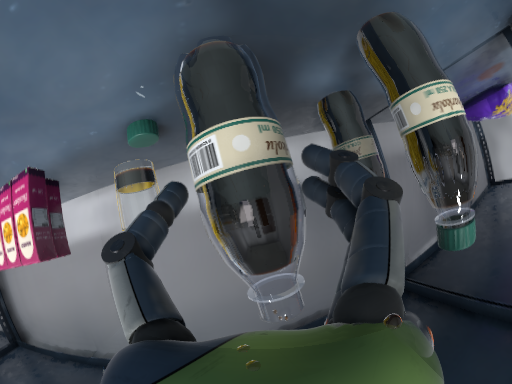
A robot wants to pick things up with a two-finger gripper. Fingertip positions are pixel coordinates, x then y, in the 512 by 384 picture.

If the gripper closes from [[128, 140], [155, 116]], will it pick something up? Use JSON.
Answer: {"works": true}

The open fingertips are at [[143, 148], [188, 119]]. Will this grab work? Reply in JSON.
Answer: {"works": false, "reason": "misses"}

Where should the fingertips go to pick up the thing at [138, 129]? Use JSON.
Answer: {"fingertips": [[126, 116], [161, 138]]}

